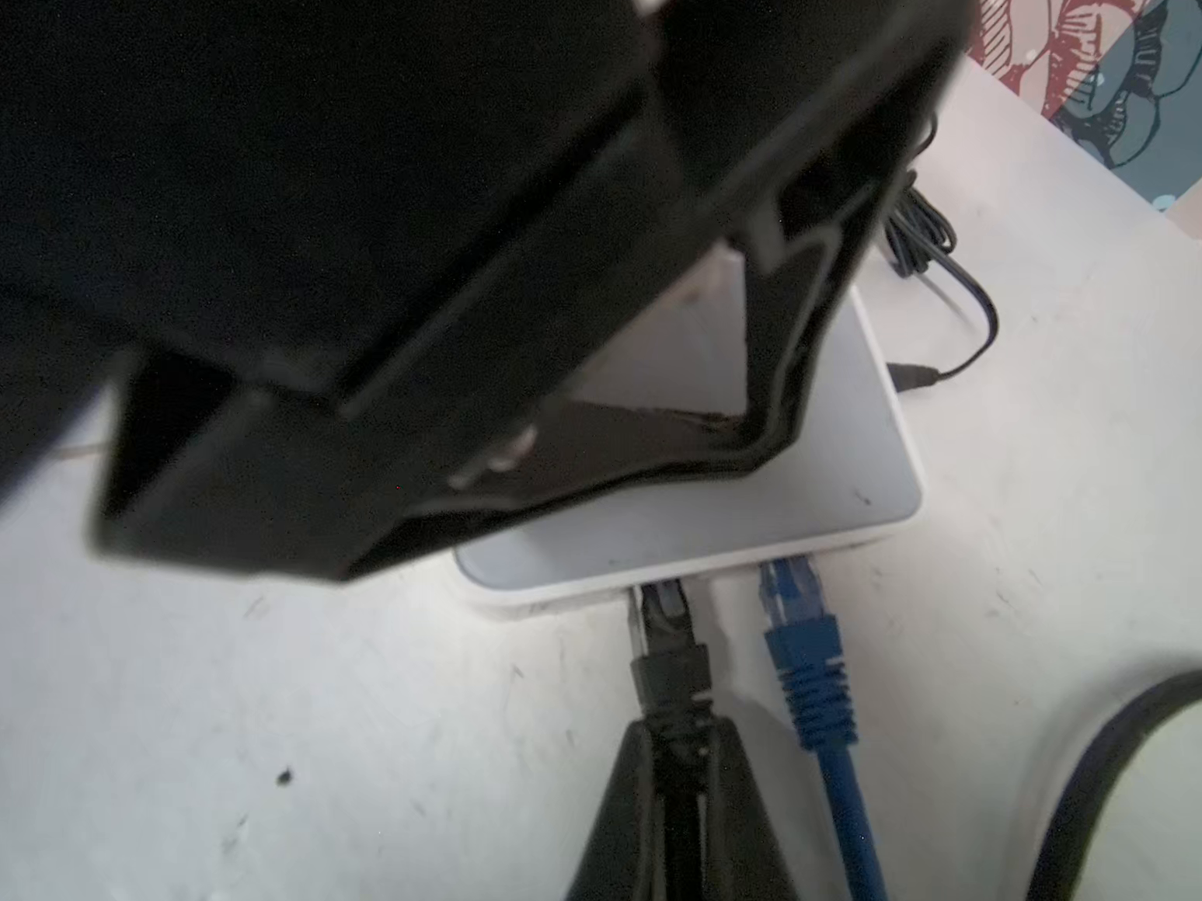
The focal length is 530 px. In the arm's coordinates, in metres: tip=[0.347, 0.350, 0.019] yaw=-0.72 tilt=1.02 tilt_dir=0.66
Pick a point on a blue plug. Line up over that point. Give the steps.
Blue plug: at (796, 607)
Going straight down, the gripper lands at: (674, 743)
Offset right in the image ≈ 0.024 m
Offset up in the image ≈ 0.023 m
Image right, in the arm's axes = (cos(yaw), sin(yaw)) = (cos(-0.72), sin(-0.72)) = (0.752, -0.659)
Image up, in the arm's axes = (-sin(yaw), cos(yaw)) = (0.659, 0.752)
Move = offset right · image right + offset up · image up = 0.024 · (0.752, -0.659) + 0.023 · (0.659, 0.752) = (0.033, 0.001) m
Goal = tip + move = (0.347, 0.350) + (0.033, 0.001) = (0.380, 0.351) m
Distance to move = √(0.033² + 0.001²) = 0.033 m
Lined up already (within 0.02 m)? 0.033 ≥ 0.02, so no
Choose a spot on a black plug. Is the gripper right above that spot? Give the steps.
Black plug: at (667, 633)
Going straight down, the gripper lands at: (674, 743)
Offset right in the image ≈ -0.002 m
Offset up in the image ≈ 0.016 m
Image right, in the arm's axes = (cos(yaw), sin(yaw)) = (cos(-0.72), sin(-0.72)) = (0.752, -0.659)
Image up, in the arm's axes = (-sin(yaw), cos(yaw)) = (0.659, 0.752)
Move = offset right · image right + offset up · image up = -0.002 · (0.752, -0.659) + 0.016 · (0.659, 0.752) = (0.009, 0.013) m
Goal = tip + move = (0.347, 0.350) + (0.009, 0.013) = (0.356, 0.363) m
Distance to move = √(0.009² + 0.013²) = 0.016 m
Lined up (within 0.02 m)? 0.016 < 0.02, so yes
